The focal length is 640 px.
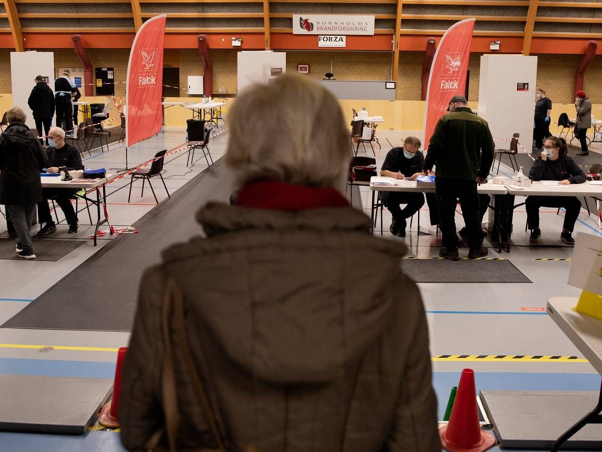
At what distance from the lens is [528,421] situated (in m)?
3.29

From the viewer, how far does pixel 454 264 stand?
21.3 ft

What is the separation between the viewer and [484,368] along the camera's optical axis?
4211 millimetres

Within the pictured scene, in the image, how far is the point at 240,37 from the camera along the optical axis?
19.0 meters

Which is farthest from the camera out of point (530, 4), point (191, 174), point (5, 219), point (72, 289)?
point (530, 4)

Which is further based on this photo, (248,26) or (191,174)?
(248,26)

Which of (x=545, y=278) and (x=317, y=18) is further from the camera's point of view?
(x=317, y=18)

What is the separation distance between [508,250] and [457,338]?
2.57 meters

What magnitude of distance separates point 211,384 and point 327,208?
367 millimetres

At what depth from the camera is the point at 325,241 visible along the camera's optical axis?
1047 millimetres

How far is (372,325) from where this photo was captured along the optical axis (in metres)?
1.06

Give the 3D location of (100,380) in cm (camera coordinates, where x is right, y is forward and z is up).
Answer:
(-113, 364, -88)

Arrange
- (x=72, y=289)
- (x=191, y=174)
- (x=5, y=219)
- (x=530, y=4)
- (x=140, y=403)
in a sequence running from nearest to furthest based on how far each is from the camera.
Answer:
(x=140, y=403), (x=72, y=289), (x=5, y=219), (x=191, y=174), (x=530, y=4)

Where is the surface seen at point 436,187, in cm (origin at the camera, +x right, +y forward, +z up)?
(138, 663, 39)

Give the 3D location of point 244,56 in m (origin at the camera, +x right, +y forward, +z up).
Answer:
(-1.37, 15.44, 4.09)

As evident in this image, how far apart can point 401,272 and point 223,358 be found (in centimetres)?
35

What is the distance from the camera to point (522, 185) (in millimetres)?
6906

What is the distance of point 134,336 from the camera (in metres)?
1.16

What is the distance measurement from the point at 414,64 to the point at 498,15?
112 inches

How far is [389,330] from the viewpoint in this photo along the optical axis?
1.14m

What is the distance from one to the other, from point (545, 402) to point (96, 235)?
502 centimetres

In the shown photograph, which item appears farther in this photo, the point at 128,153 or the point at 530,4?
the point at 530,4

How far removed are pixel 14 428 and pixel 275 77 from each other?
9.06 ft
